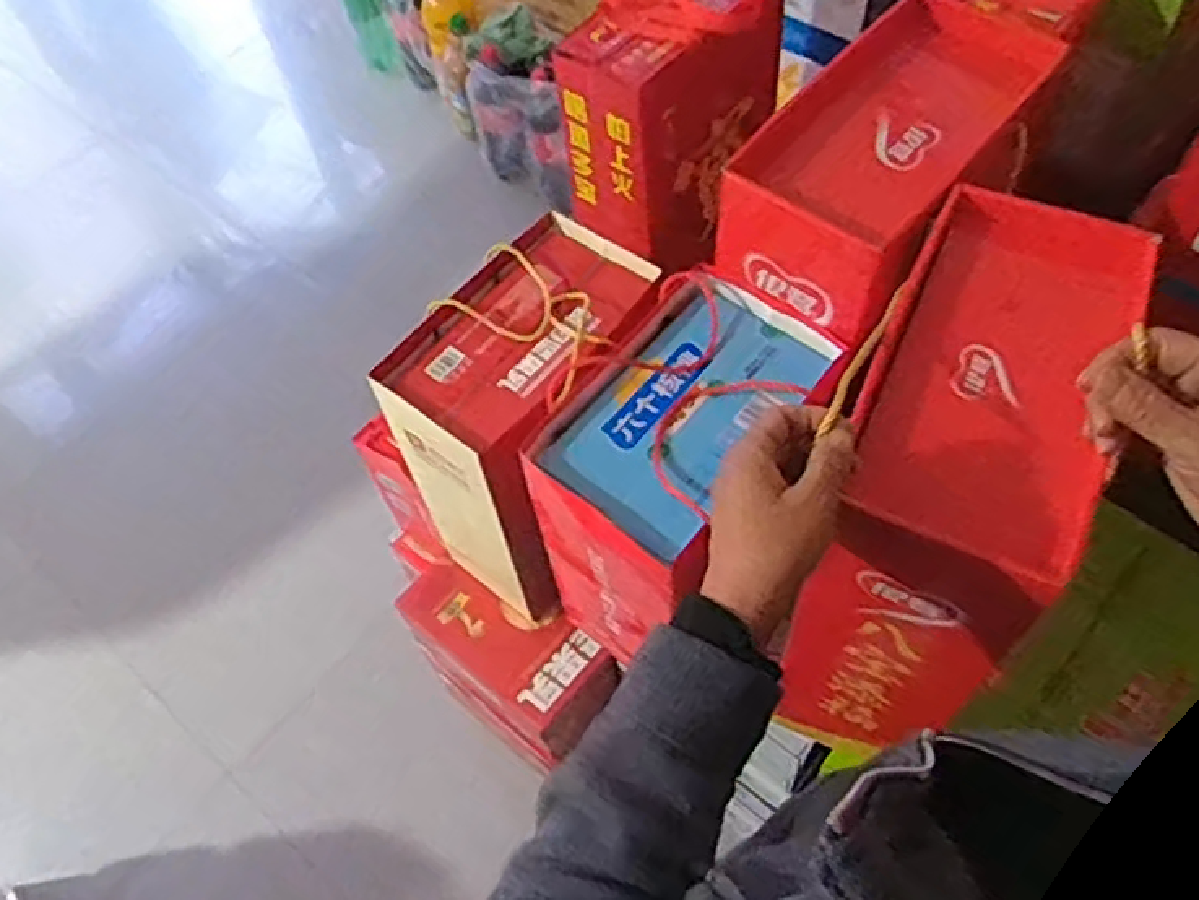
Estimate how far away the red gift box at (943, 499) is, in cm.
69.9
